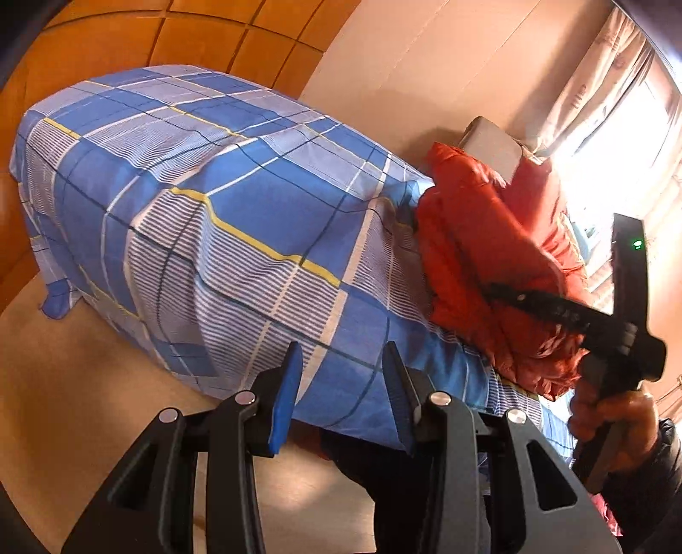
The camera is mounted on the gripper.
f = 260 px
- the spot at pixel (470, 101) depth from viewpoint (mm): 1063
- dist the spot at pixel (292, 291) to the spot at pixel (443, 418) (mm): 130
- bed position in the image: (239, 222)
